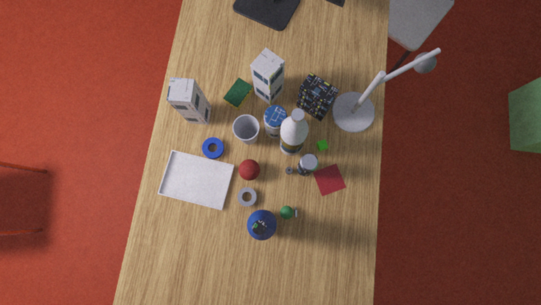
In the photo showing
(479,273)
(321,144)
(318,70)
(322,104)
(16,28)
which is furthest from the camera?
(16,28)

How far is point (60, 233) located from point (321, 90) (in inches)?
75.60

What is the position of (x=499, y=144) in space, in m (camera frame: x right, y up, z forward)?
(1.521, 0.054, 1.845)

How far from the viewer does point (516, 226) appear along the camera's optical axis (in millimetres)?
1736

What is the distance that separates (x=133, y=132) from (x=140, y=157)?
191mm

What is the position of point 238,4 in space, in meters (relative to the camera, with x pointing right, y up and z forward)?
(-0.121, 0.554, 1.040)

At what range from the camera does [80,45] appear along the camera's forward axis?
2060 mm

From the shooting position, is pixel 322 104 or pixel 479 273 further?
pixel 479 273

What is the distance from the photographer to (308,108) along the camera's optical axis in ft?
3.005

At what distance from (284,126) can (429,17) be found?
4.417ft

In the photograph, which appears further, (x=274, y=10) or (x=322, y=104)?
(x=274, y=10)

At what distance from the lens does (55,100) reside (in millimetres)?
1972

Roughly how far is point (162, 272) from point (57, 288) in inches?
54.38

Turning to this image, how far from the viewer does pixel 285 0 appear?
3.412 ft

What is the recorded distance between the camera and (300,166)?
2.625 ft

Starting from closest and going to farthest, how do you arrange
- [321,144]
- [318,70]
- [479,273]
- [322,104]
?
1. [322,104]
2. [321,144]
3. [318,70]
4. [479,273]

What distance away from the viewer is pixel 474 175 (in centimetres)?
180.5

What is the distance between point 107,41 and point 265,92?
1.795m

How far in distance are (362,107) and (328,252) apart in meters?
0.487

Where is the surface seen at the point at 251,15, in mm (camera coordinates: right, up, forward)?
(-71, 508, 1030)

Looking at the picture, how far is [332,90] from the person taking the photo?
2.649 ft

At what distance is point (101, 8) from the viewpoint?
2.122 meters

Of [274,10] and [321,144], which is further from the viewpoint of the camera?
[274,10]
